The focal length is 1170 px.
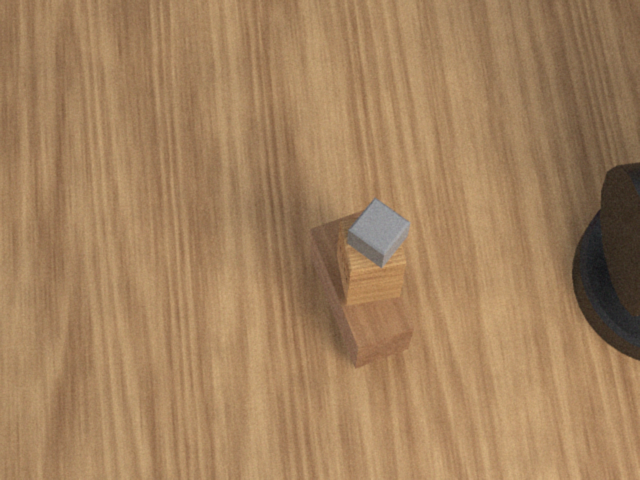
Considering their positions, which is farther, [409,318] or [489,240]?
[489,240]

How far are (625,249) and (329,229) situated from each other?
0.670 ft

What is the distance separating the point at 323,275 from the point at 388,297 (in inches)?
2.43

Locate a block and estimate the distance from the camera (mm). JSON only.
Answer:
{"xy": [378, 232], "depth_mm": 725}

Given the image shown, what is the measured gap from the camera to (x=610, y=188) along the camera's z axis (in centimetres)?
79.3

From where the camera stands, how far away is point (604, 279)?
0.849 m

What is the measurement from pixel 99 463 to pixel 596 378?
1.200 ft

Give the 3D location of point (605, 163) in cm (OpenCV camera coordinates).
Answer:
(22.4, -6.0, 91.9)

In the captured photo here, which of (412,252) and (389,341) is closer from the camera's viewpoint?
(389,341)

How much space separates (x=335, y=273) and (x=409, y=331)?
6.6cm

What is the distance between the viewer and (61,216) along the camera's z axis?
0.901 metres

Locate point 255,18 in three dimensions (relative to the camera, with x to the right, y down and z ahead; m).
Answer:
(-0.053, -0.182, 0.962)

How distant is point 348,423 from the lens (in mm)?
848

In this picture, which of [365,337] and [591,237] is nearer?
[365,337]

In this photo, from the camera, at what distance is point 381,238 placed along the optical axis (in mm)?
724

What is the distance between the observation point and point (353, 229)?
726 millimetres

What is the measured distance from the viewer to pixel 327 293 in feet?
2.847

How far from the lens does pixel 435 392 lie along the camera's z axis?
85.6 centimetres
